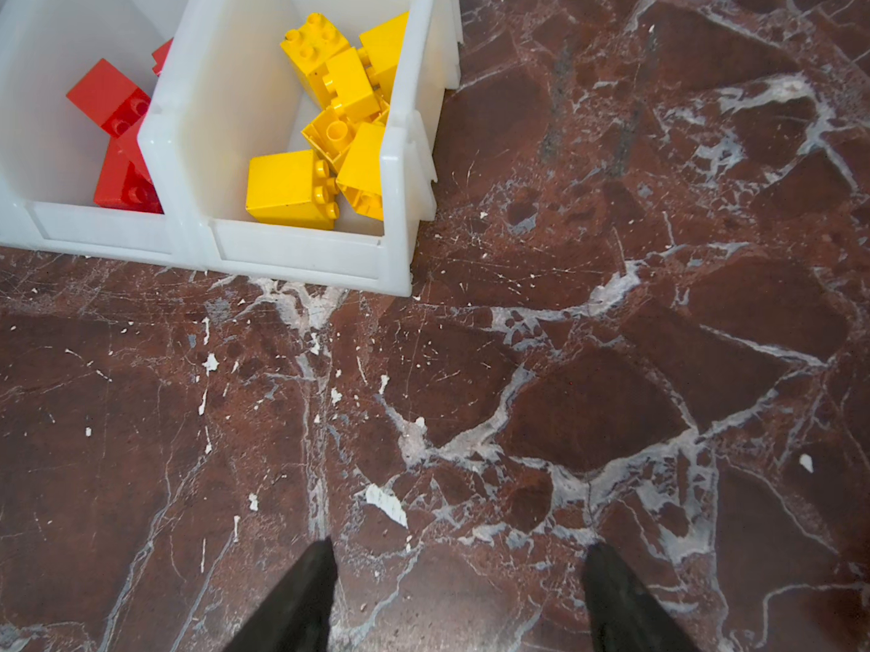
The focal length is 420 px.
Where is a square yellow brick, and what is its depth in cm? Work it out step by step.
Location: (311, 42)
Edges: (297, 77), (344, 37)
Span in the image = sqrt((344 - 297)^2 + (77 - 37)^2) = 62 px
Actual span: about 3.5 cm
Distance = focal length * actual span / span in the image = 420 * 3.5 / 62 = 23.7 cm
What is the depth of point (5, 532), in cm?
24.1
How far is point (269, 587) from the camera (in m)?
0.213
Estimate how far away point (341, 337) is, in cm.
24.3
